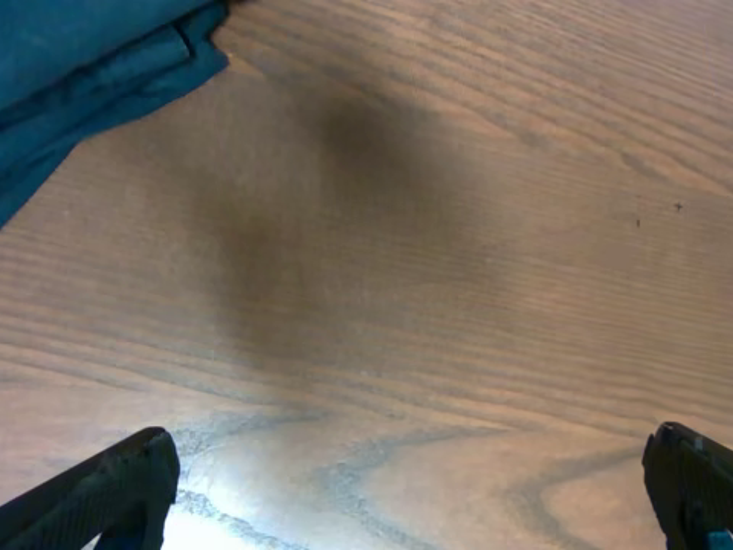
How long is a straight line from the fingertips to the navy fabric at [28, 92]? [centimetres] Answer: ~22.6 centimetres
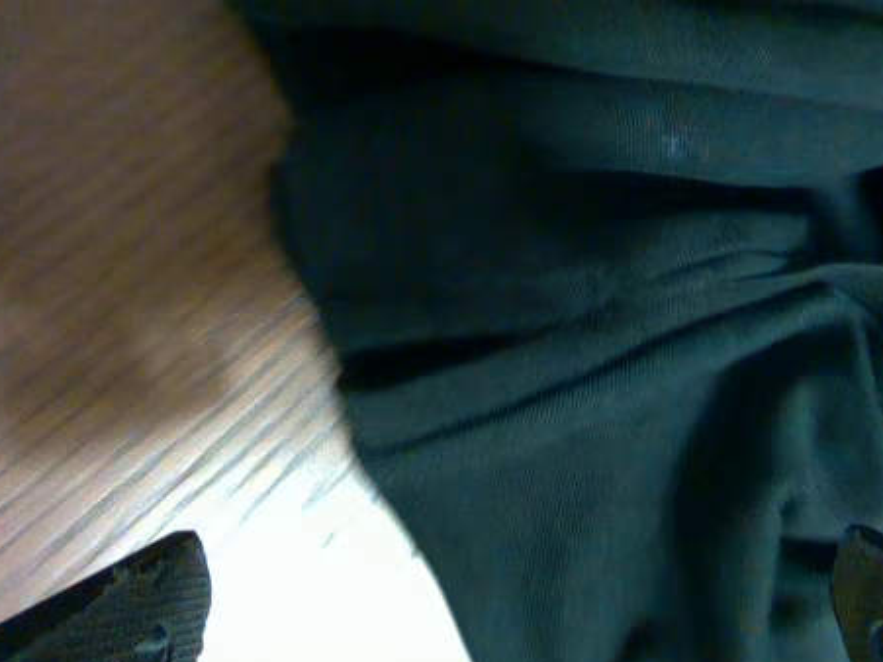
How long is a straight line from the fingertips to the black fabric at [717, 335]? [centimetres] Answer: ~9.4 centimetres
